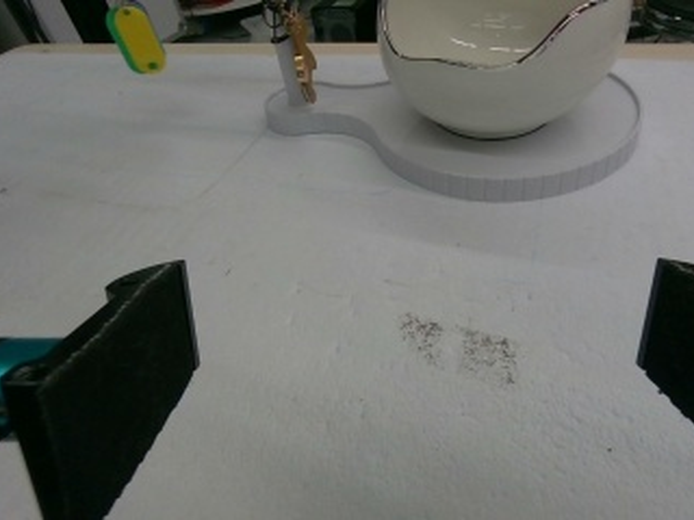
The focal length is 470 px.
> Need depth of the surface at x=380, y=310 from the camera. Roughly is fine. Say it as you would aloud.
eight inches
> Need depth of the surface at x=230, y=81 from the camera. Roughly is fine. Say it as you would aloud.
seventeen inches
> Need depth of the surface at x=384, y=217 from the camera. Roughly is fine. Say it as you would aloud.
ten inches
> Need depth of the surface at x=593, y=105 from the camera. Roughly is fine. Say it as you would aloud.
eleven inches
